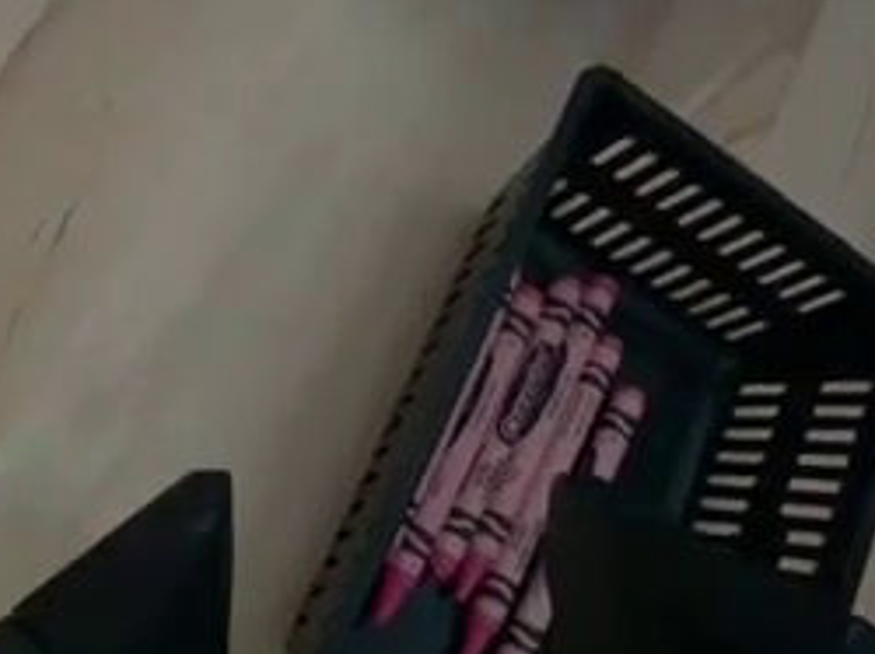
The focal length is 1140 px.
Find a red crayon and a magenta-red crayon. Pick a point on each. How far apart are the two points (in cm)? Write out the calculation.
Red crayon: pixel (624, 410), depth ≈ 29.3 cm
Magenta-red crayon: pixel (523, 389), depth ≈ 28.3 cm
Gap across the image ≈ 2.9 cm
Depth gap = 29.3 - 28.3 = 1.0 cm
Distance = √(gap across the image² + depth gap²) = √(2.9² + 1.0²) = 3.1 cm
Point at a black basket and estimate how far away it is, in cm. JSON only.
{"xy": [771, 333], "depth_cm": 29.7}
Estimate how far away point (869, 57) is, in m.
0.355
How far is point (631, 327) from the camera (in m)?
0.301
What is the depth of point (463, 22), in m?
0.303
